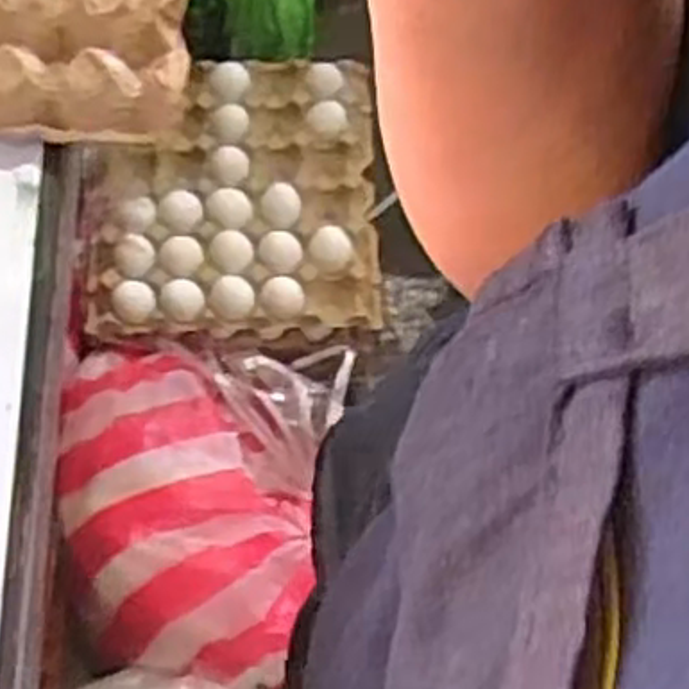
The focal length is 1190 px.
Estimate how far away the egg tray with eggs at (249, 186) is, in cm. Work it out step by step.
Edge pixels: (81, 205), (374, 205)
Real size ≈ 28.9 cm
Apparent size = 374 - 81 = 293 px
Distance = focal length × real size / apparent size = 1190 × 28.9 / 293 = 117.4 cm
